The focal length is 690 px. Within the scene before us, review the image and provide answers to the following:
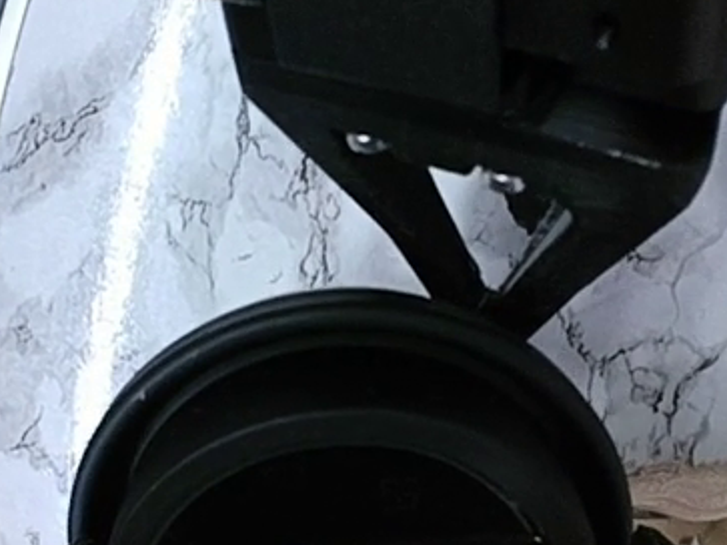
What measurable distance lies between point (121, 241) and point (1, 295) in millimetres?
48

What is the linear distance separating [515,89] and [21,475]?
216 mm

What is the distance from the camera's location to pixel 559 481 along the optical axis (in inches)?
3.41

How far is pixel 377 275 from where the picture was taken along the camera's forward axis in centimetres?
20.8

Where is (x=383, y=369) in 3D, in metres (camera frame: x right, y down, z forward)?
(0.003, 0.012, 0.088)

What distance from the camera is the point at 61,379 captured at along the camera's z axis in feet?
0.693

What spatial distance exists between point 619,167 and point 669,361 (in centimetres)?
15.8

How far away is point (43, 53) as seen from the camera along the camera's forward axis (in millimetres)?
202

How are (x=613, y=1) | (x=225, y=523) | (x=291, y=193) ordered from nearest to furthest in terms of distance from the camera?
(x=613, y=1) < (x=225, y=523) < (x=291, y=193)

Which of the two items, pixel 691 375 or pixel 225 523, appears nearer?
pixel 225 523

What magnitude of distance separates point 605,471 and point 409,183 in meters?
0.057

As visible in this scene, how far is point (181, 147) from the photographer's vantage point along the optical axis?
20.5 centimetres

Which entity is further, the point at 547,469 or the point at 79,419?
the point at 79,419

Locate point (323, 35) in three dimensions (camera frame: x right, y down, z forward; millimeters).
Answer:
(-4, -26, 74)

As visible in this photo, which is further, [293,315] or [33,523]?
[33,523]

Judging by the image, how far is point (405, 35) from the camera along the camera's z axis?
6.8 centimetres

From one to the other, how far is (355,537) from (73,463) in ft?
0.537

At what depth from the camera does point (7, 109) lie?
0.204 metres

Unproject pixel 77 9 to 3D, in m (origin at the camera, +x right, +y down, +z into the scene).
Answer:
(-0.094, -0.085, 0.201)

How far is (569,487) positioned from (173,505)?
52 millimetres

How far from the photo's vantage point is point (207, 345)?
0.299 ft

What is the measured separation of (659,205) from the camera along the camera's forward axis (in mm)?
78

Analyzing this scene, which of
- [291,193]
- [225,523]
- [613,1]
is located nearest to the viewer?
[613,1]
